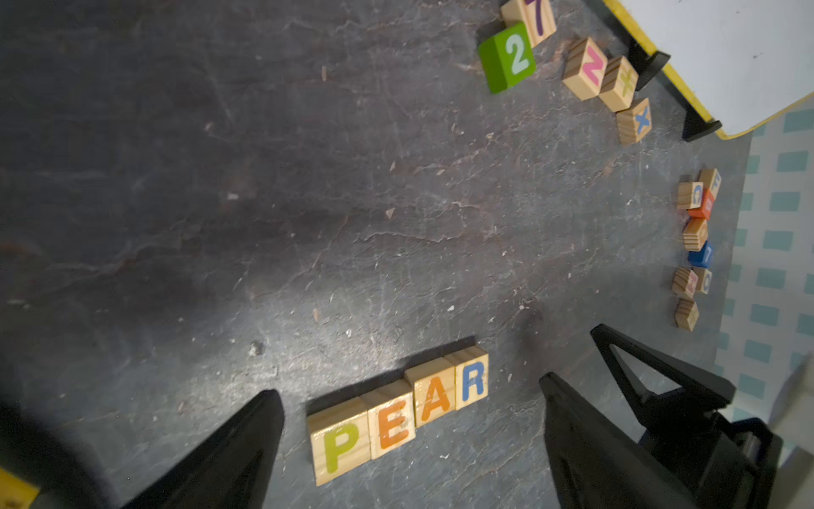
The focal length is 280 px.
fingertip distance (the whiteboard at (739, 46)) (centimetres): 39.1
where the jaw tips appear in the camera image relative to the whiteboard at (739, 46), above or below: below
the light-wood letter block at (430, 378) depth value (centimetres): 17.5
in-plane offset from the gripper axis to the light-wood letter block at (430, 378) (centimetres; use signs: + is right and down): +1.3, +5.9
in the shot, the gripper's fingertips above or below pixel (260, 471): above
